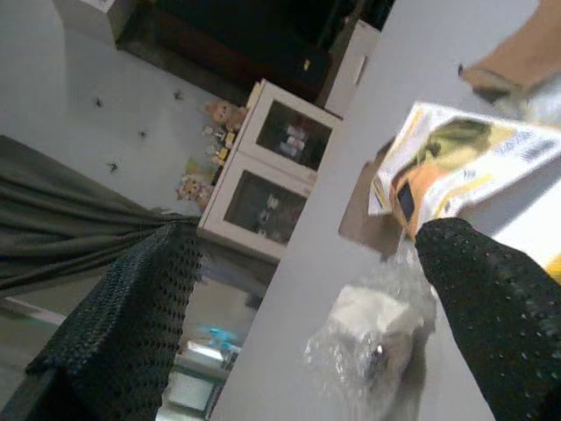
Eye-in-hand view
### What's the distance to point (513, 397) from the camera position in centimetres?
6.3

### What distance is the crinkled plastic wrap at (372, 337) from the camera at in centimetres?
26.3

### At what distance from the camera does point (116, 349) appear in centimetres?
6.1

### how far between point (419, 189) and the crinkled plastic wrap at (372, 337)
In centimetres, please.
11.3

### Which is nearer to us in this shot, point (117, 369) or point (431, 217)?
point (117, 369)

